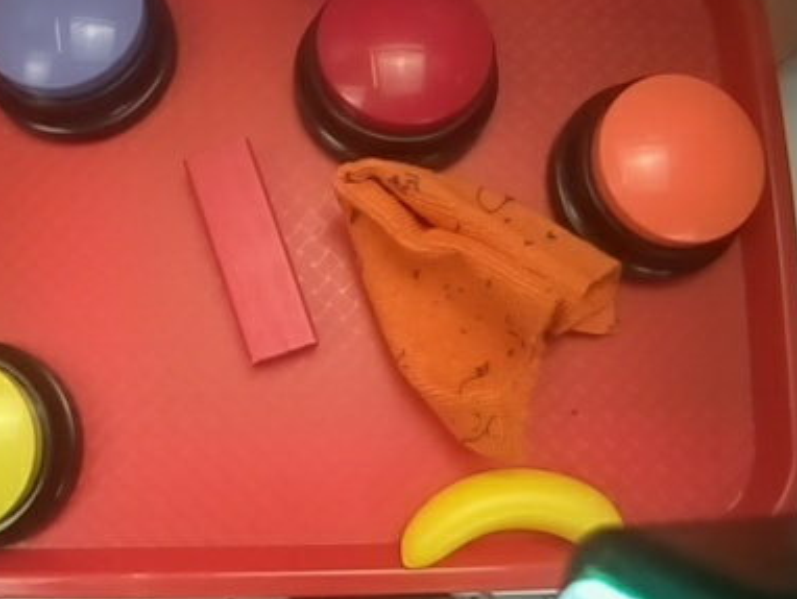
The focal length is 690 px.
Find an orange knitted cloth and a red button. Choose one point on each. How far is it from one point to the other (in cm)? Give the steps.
Orange knitted cloth: pixel (470, 274), depth ≈ 25.3 cm
Red button: pixel (405, 44), depth ≈ 26.8 cm
Difference across the image ≈ 9.6 cm
Depth difference = 26.8 − 25.3 = 1.5 cm
Distance = √(difference across the image² + depth difference²) = √(9.6² + 1.5²) = 9.7 cm
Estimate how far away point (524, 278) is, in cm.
24.3
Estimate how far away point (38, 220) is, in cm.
29.8
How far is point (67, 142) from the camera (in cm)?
30.2
